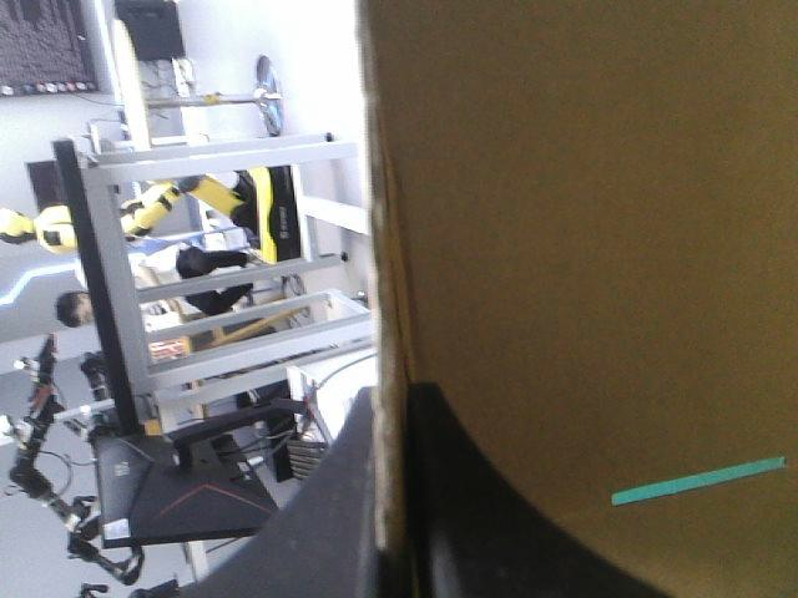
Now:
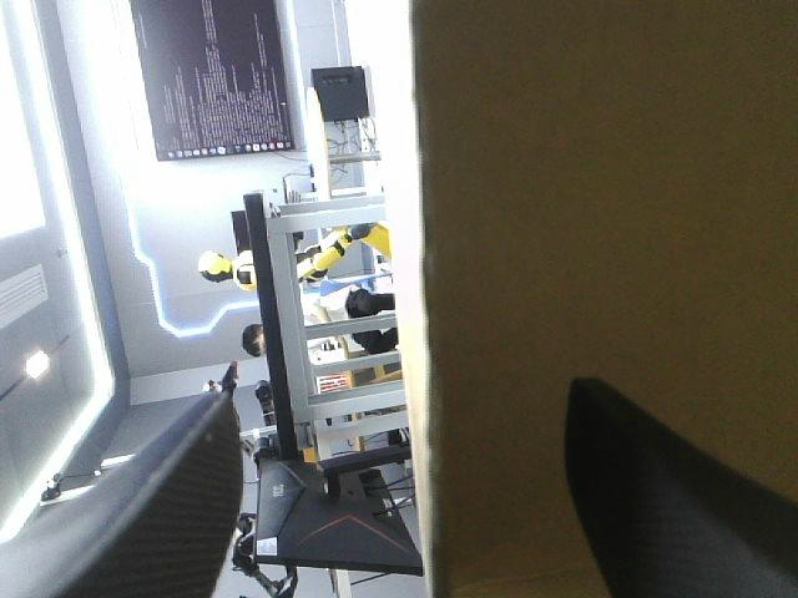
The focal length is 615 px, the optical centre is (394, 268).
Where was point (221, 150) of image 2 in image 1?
[6, 89]
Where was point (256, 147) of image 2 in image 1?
[51, 88]
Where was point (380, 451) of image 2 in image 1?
[231, 415]
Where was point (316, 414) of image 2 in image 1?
[156, 384]
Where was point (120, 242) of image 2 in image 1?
out of view
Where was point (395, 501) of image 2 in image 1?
[251, 463]
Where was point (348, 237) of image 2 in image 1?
[175, 190]
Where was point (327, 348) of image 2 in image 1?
[158, 312]
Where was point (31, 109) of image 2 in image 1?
out of view
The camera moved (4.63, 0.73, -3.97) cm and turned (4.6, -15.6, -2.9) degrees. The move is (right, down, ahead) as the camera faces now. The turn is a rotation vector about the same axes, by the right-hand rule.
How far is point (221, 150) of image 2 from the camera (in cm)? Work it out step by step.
Match in image 1: (6, 89)
Lens distortion: small
With the camera's turn undone = (6, 89) rotated by (-4.6, 15.6, 2.9) degrees = (222, 146)
Parallax in y = 146 - 150 = -4 px, too small to triangulate
Depth ~ 521.9 cm
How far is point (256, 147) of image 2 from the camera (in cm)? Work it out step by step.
Match in image 1: (51, 88)
Lens distortion: small
With the camera's turn undone = (51, 88) rotated by (-4.6, 15.6, 2.9) degrees = (257, 145)
Parallax in y = 145 - 147 = -2 px, too small to triangulate
Depth ~ 527.1 cm
